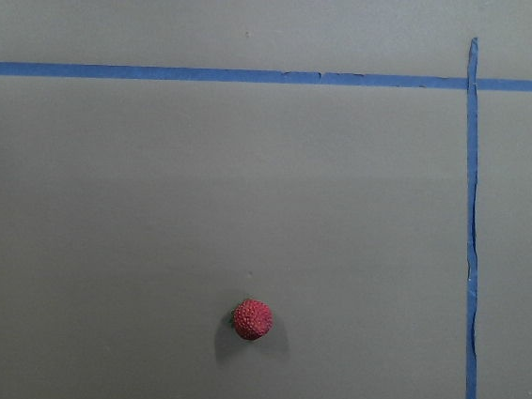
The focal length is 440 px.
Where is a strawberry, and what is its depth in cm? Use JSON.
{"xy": [253, 318], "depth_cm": 32.3}
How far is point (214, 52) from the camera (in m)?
0.343
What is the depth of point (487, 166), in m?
0.376
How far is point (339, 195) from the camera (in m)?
0.360
